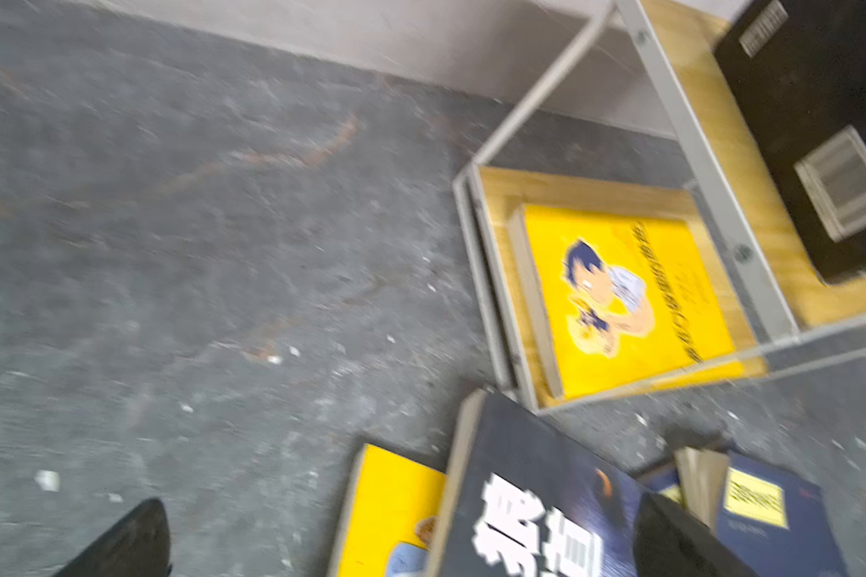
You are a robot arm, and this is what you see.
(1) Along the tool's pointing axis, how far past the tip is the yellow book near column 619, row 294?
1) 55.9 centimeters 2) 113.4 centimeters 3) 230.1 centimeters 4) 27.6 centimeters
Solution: 4
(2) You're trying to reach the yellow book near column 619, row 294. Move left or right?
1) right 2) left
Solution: 1
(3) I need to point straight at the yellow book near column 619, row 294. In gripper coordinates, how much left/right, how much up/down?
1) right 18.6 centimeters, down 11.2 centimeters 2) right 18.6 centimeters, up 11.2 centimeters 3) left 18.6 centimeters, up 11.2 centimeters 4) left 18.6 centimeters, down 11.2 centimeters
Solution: 1
